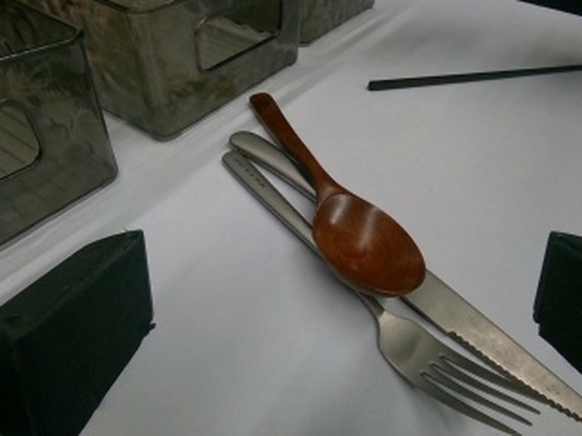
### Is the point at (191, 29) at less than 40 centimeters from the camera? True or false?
true

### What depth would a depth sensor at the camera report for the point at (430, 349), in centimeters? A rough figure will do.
roughly 16 centimeters

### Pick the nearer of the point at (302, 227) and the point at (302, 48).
the point at (302, 227)

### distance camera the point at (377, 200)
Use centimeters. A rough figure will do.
roughly 22 centimeters

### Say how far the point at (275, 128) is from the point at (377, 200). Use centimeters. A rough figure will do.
roughly 8 centimeters

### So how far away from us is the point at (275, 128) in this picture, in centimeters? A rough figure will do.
roughly 25 centimeters

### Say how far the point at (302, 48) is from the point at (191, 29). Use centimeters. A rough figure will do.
roughly 15 centimeters

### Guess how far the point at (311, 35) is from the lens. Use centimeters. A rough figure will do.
roughly 35 centimeters

